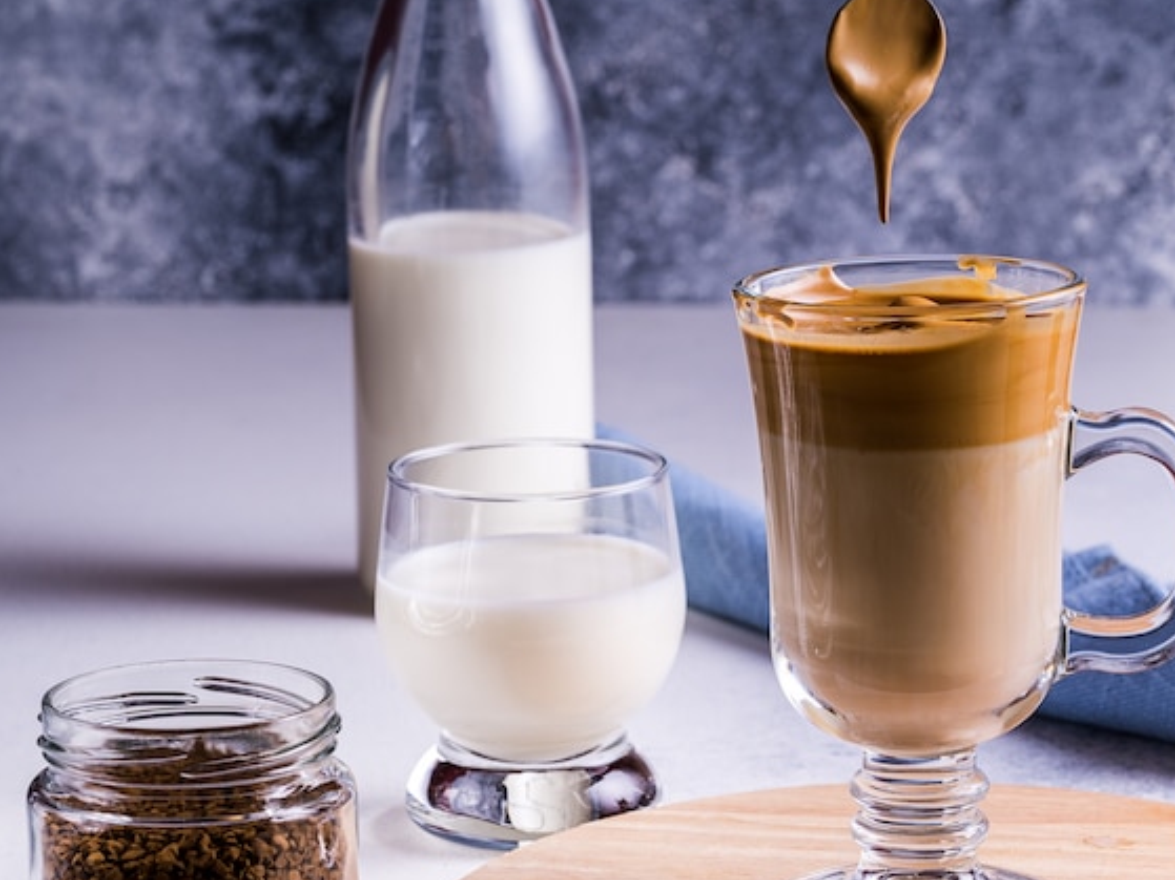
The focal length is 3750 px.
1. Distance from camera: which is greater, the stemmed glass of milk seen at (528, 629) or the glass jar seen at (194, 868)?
the stemmed glass of milk
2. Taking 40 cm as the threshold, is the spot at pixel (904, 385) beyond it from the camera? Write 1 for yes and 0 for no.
1
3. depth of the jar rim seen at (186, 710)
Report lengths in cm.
82.4 cm
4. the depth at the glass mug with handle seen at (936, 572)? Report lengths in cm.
80.7 cm
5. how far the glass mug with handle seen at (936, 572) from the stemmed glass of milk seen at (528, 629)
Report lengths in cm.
13.0 cm
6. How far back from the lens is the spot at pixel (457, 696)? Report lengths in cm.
90.6 cm
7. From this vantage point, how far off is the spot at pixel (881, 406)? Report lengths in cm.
79.5 cm
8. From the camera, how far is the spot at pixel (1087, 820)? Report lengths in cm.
89.0 cm
